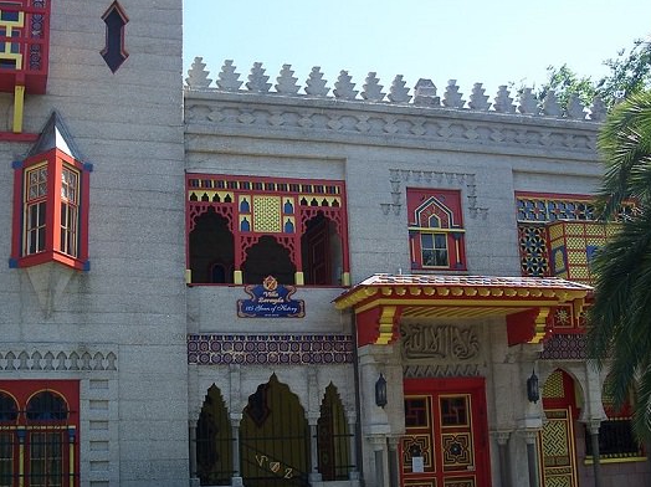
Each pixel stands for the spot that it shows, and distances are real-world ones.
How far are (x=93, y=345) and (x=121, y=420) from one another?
121 cm

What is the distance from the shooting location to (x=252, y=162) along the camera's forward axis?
1673 centimetres

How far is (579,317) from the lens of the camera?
17505 mm

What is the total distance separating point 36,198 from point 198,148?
2.94m

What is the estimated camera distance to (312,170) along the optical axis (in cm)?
1704

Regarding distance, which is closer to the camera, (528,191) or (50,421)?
(50,421)

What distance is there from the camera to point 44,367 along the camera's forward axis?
14615 millimetres

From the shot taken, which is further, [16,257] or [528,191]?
[528,191]

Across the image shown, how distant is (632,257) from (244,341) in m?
6.24

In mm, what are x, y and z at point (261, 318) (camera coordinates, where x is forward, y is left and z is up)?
(16163, 1064, -1249)

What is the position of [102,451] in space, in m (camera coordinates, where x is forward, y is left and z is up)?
(14.62, 3.36, -3.14)

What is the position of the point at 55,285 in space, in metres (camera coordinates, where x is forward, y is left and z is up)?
(14.74, 4.11, -0.63)

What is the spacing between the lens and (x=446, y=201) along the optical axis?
58.1ft

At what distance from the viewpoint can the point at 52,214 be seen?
47.4 ft

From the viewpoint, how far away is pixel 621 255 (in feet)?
45.1

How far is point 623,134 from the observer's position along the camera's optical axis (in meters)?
14.4

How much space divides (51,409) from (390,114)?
25.6ft

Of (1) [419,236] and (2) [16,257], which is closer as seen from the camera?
(2) [16,257]

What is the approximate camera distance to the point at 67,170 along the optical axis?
49.1 feet

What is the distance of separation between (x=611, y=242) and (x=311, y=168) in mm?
5417

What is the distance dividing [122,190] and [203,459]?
19.6 feet
